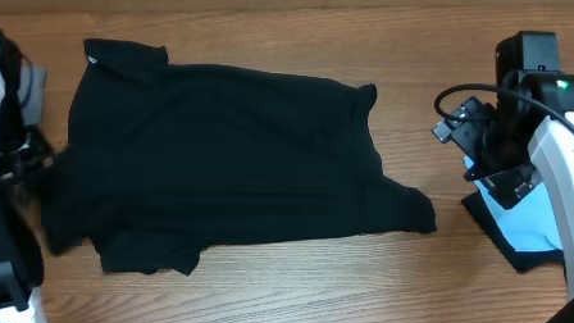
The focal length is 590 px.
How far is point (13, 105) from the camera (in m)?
0.702
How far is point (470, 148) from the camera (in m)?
0.722
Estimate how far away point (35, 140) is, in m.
0.791
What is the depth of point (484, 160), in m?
0.704
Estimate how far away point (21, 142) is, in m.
0.743
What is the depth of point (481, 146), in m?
0.696
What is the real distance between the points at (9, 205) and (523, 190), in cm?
59.7
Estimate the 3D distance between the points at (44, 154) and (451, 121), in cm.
53.3
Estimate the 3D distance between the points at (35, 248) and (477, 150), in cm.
51.9
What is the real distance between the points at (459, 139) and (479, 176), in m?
0.054
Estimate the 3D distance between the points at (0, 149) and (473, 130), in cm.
59.0
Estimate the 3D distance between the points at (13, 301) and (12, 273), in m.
0.032
